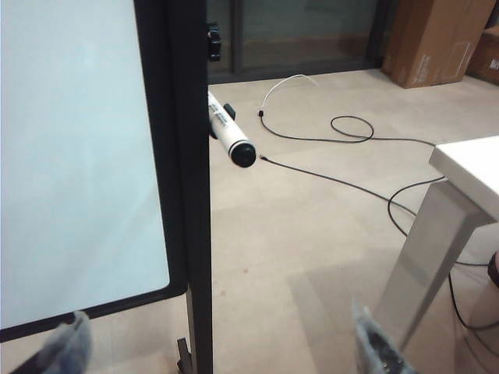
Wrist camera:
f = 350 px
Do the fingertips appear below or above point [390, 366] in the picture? above
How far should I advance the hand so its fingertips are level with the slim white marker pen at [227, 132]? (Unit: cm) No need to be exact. 14
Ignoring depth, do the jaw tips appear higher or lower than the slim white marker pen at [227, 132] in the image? lower
